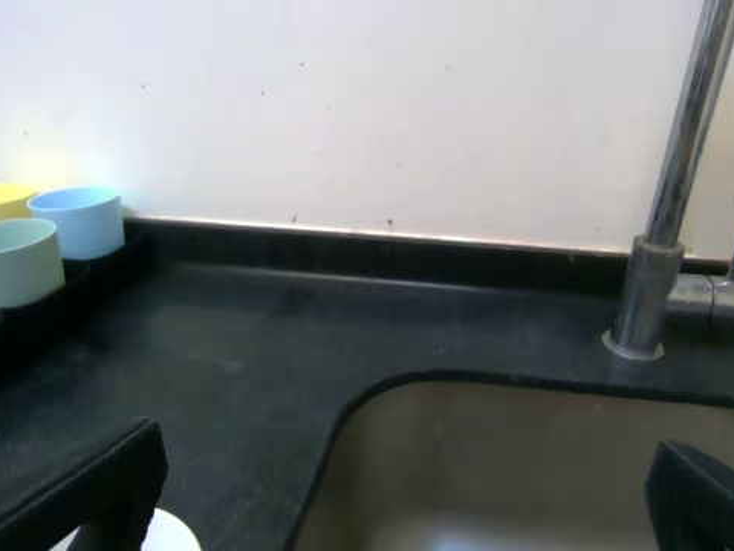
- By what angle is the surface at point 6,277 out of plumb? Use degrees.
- 4 deg
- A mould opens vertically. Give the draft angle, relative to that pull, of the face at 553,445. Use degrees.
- 89 deg
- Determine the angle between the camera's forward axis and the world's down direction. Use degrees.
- 62 deg
